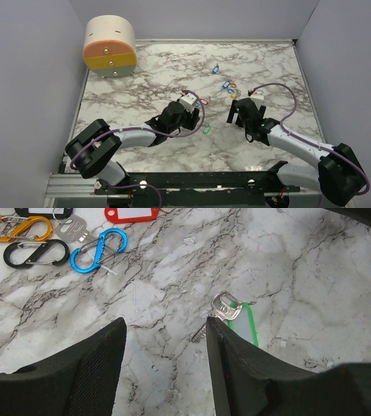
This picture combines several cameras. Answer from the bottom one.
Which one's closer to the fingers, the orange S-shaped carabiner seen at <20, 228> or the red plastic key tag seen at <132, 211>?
The red plastic key tag
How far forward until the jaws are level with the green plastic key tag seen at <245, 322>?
3.6 cm
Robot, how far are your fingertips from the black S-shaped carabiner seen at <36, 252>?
13.1 cm
